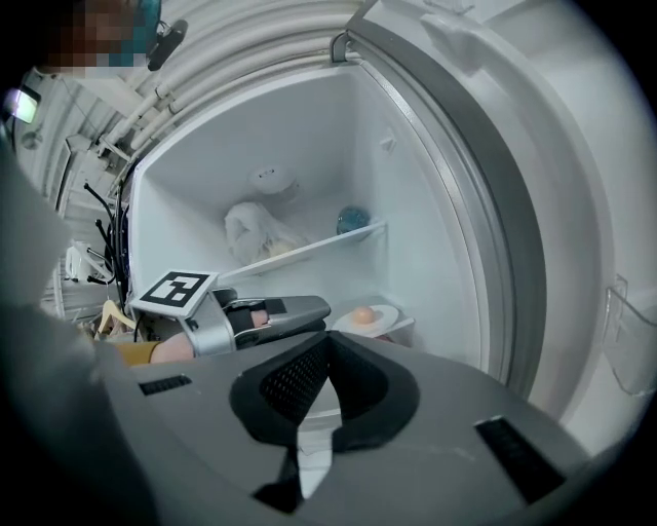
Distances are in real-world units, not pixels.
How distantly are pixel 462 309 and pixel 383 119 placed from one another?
26.6 centimetres

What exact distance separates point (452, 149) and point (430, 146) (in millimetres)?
32

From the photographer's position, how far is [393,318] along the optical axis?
313mm

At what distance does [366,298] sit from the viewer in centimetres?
55.0

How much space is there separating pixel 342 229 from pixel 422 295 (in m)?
0.23

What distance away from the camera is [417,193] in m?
0.17

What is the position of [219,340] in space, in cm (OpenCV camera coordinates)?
(-7.0, 5.1, 8.0)

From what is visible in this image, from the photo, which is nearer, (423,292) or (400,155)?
(400,155)

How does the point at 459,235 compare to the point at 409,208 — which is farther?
the point at 409,208

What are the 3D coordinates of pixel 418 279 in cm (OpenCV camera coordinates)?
(14.7, 3.2, 23.7)

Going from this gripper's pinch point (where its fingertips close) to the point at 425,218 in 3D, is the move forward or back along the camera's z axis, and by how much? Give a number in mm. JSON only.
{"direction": "forward", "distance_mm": 68}

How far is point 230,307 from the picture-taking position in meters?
0.12

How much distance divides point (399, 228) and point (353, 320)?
0.733 ft

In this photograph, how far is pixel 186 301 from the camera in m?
0.09

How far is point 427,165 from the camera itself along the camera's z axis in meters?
0.14

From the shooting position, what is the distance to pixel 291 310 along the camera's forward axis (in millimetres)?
142

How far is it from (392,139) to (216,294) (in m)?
0.27

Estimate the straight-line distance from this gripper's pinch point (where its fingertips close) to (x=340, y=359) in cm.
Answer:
2.4

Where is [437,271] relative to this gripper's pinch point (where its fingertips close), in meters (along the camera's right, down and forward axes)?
(0.151, -0.038, 0.076)

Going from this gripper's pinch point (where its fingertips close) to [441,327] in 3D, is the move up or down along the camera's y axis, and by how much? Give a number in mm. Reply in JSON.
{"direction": "down", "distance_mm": 49}

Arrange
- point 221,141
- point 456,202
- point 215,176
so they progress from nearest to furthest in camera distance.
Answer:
point 456,202, point 221,141, point 215,176

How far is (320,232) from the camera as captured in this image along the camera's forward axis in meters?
0.54

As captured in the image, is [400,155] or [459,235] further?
[400,155]

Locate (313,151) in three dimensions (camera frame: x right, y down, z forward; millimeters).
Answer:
(-36, -243, 305)

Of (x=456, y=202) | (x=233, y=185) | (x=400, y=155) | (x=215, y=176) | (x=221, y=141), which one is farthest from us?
(x=233, y=185)

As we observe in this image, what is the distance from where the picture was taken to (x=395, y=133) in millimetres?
156

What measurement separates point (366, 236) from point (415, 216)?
230 millimetres
